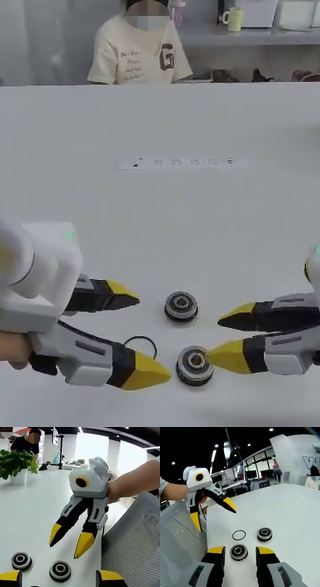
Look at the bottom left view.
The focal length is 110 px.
The spot at pixel [31, 489] has a depth from the camera of 645mm.
distance from the spot at pixel [34, 581] to the spot at pixel [31, 489] is roughly 600mm
The spot at pixel [100, 441] sits 4695mm from the camera.
The camera is separated from the spot at pixel [123, 461] by 4798mm.
In this image, the depth of the spot at pixel [92, 496] is roughly 232mm.
From the viewpoint of this photo, the spot at pixel [133, 558] is 193mm away.
Relative to the camera, the spot at pixel [34, 581] sits at a depth of 155mm.
The spot at pixel [73, 458] has a depth from the camera of 5125mm.
